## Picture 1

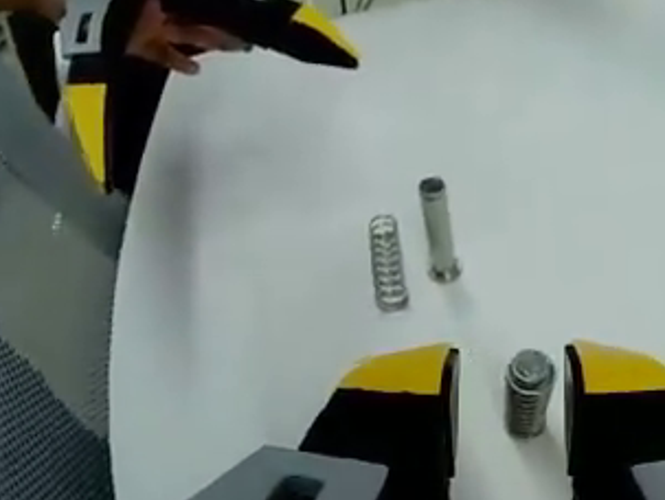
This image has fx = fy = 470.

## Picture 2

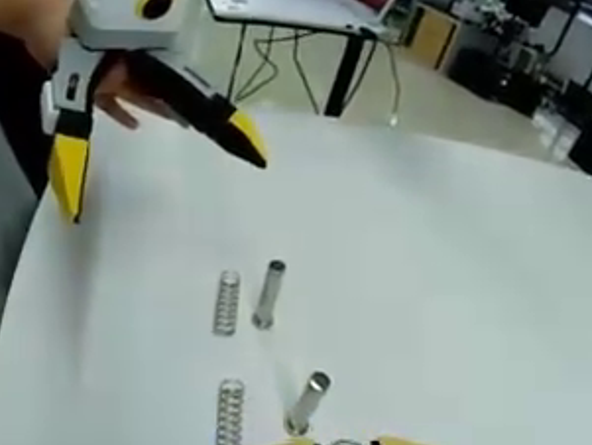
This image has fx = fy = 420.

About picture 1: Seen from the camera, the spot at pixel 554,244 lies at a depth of two hundred twenty-two millimetres.
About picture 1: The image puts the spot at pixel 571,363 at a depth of ninety-one millimetres.
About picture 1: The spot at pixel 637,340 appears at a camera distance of one hundred seventy-four millimetres.
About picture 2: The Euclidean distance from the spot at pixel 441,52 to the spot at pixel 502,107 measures one thousand twenty-one millimetres.
